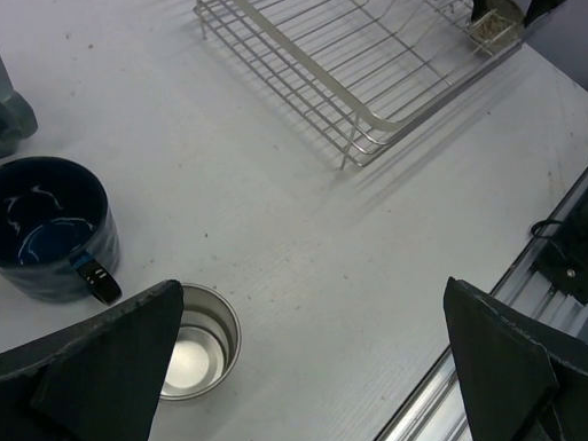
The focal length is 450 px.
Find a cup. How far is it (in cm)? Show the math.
Pixel: (37, 218)
Opposite edges: (40, 157), (40, 299)
Span in the image = 299 - 157 = 142 px
True span ~ 10.7 cm
Distance from the camera = focal length * true span / span in the image = 450 * 10.7 / 142 = 33.9 cm
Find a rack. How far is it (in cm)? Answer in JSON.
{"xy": [366, 45], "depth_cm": 59.1}
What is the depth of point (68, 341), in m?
0.09
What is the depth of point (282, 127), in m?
0.50
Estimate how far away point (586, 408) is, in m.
0.08
